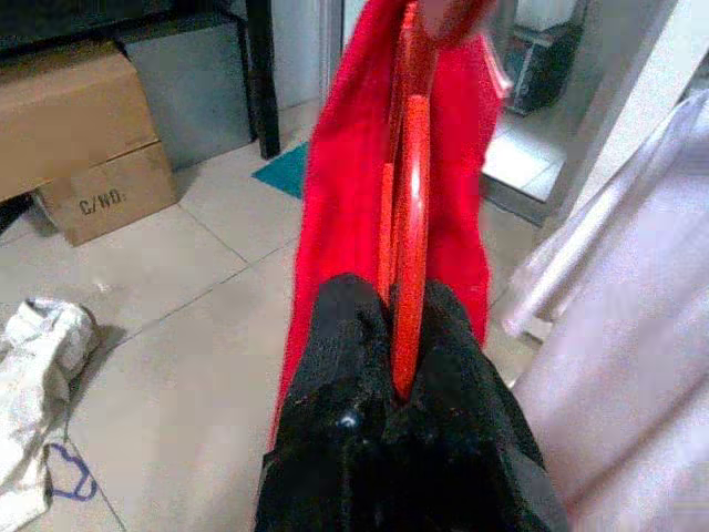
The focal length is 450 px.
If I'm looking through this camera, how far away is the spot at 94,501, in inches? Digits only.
31.2
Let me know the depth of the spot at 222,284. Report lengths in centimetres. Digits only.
115.4
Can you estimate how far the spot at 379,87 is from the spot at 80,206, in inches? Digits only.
50.2
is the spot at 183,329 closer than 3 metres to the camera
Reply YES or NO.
YES
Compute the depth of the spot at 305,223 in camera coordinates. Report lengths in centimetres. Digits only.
14.3
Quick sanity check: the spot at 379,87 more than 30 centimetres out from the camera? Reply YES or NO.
NO
